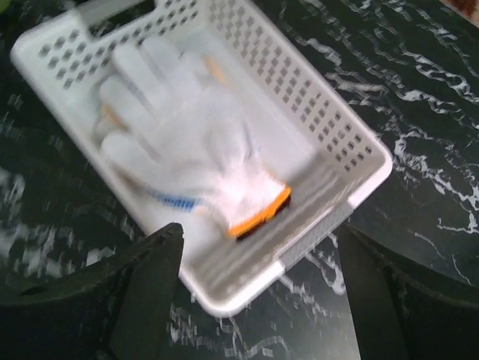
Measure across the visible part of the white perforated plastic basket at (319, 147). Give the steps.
Real span ≈ 21.2 cm
Edge pixels: (112, 189), (286, 39)
Span in pixels = sqrt((286 - 112)^2 + (189 - 39)^2) = 230 px
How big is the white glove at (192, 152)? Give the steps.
Real span ≈ 21.6 cm
Edge pixels: (114, 62), (257, 226)
Span in pixels = sqrt((257 - 114)^2 + (226 - 62)^2) = 218 px
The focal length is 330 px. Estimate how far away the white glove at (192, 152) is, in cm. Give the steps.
Depth = focal length * real span / span in pixels = 330 * 21.6 / 218 = 32.7 cm
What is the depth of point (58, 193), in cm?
33.0
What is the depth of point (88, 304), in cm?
7.0
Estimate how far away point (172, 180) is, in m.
0.313
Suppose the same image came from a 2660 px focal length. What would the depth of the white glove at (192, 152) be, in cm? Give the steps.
Depth = focal length * real span / span in pixels = 2660 * 21.6 / 218 = 263.6 cm
